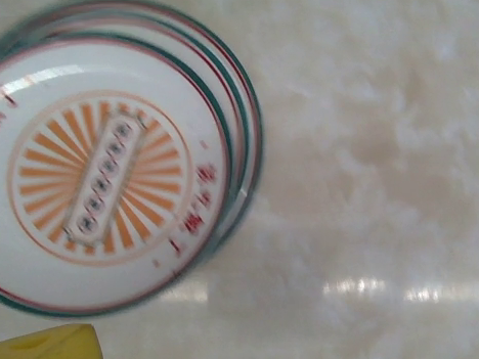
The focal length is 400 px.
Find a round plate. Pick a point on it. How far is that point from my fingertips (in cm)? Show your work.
Where the fingertips would meet: at (300, 347), depth ≈ 9.4 cm
Round plate: at (104, 164), depth ≈ 26.1 cm
Ahead = object depth - fingertip depth = 26.1 - 9.4 = 16.7 cm
Right of the fingertips ≈ -12.6 cm
Down from the fingertips ≈ -5.8 cm
Distance = sqrt(ahead^2 + right^2 + down^2) = sqrt(16.7^2 + (-12.6)^2 + (-5.8)^2) = 21.7 cm
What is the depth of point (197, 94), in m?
0.27
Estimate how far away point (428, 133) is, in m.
0.31
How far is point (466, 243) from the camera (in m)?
0.31
